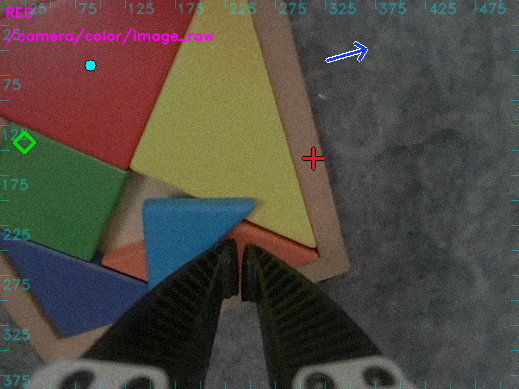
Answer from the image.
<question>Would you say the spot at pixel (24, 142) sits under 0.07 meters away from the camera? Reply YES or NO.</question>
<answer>NO.</answer>
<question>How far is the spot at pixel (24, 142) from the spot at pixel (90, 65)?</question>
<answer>About 0.034 meters.</answer>
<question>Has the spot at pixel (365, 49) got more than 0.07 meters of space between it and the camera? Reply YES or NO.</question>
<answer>YES.</answer>
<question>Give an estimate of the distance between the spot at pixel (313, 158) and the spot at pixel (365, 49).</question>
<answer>About 0.040 meters.</answer>
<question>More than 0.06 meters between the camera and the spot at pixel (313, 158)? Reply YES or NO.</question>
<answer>YES.</answer>
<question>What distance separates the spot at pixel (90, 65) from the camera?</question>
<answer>About 0.113 meters.</answer>
